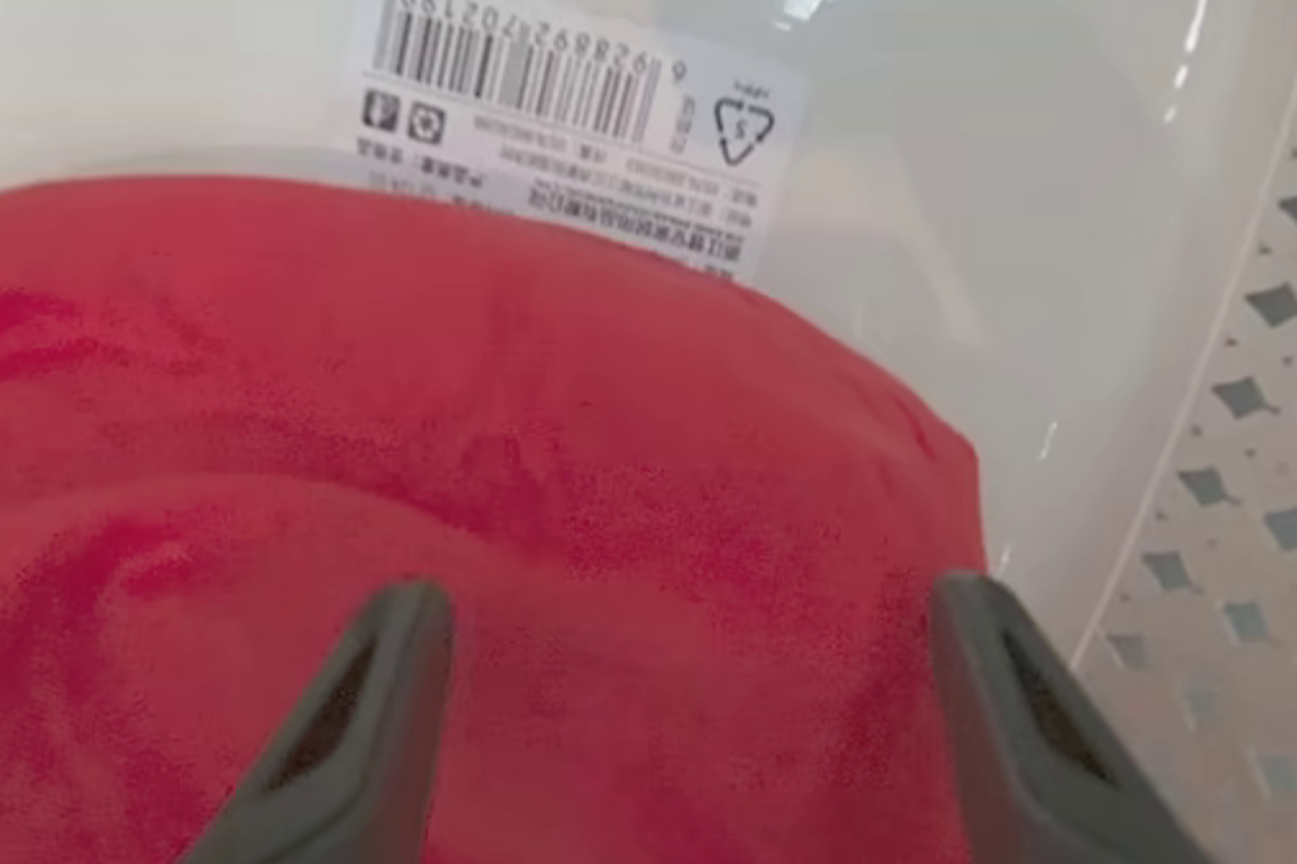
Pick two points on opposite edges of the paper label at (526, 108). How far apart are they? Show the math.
Actual size ≈ 6.3 cm
Edges: (345, 62), (782, 175)
Apparent size = √((782 - 345)² + (175 - 62)²) = 451 px
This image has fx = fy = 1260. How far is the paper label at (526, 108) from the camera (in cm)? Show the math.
Depth = focal length × actual size / apparent size = 1260 × 6.3 / 451 = 17.6 cm
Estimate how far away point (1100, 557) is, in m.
0.168
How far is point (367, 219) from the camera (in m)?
0.146
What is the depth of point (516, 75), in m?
0.174
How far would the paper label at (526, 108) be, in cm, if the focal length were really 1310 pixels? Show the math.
Depth = focal length × actual size / apparent size = 1310 × 6.3 / 451 = 18.3 cm
